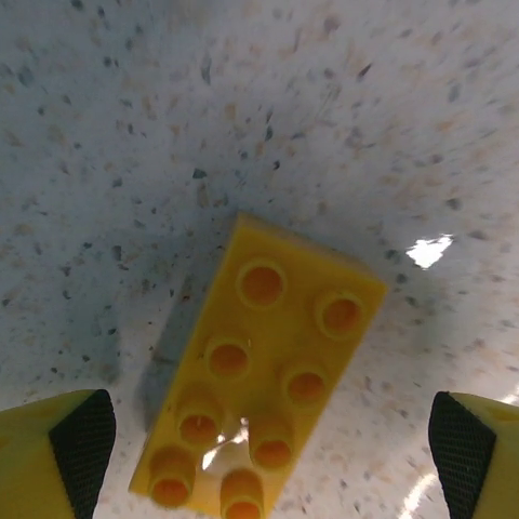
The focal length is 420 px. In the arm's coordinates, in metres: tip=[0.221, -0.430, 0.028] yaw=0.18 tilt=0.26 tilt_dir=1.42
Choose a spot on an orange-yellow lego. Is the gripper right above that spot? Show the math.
Orange-yellow lego: pixel (291, 307)
Going straight down, the gripper lands at: (271, 413)
Offset right in the picture ≈ 0.003 m
Offset up in the picture ≈ 0.027 m
Picture right, in the arm's axes = (cos(yaw), sin(yaw)) = (cos(0.18), sin(0.18)) = (0.984, 0.179)
Picture up, in the arm's axes = (-sin(yaw), cos(yaw)) = (-0.179, 0.984)
Move = offset right × picture right + offset up × picture up = 0.003 × (0.984, 0.179) + 0.027 × (-0.179, 0.984) = (-0.002, 0.027) m
Goal = tip + move = (0.221, -0.430) + (-0.002, 0.027) = (0.219, -0.403) m
Length of the move = √((-0.002)² + 0.027²) = 0.027 m
Lined up (within 0.02 m)? 0.027 ≥ 0.02, so no
